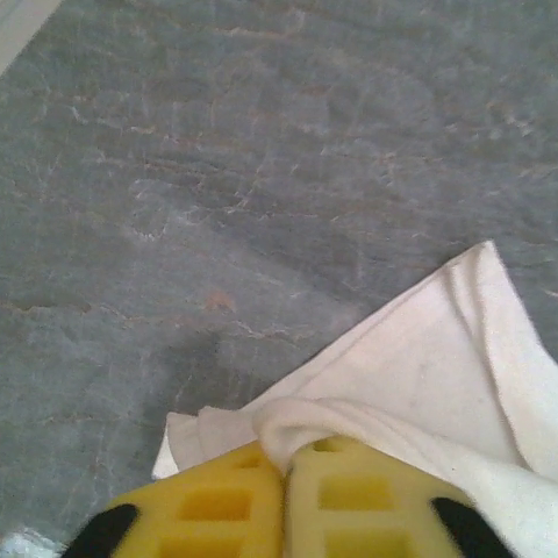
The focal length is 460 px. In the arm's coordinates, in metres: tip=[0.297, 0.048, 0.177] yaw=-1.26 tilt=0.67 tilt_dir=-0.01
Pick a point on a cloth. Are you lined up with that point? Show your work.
Cloth: at (445, 383)
Spot straight below the gripper: (217, 396)
Offset right in the image ≈ 0.137 m
Offset up in the image ≈ 0.004 m
Image right, in the arm's axes = (cos(yaw), sin(yaw)) = (cos(-1.26), sin(-1.26)) = (0.306, -0.952)
Image up, in the arm's axes = (-sin(yaw), cos(yaw)) = (0.952, 0.306)
Move = offset right * image right + offset up * image up = 0.137 * (0.306, -0.952) + 0.004 * (0.952, 0.306) = (0.046, -0.129) m
Target = tip + move = (0.297, 0.048) + (0.046, -0.129) = (0.343, -0.081) m
Distance to move = sqrt(0.046^2 + (-0.129)^2) = 0.137 m
Lined up (within 0.02 m)? 0.137 >= 0.02, so no
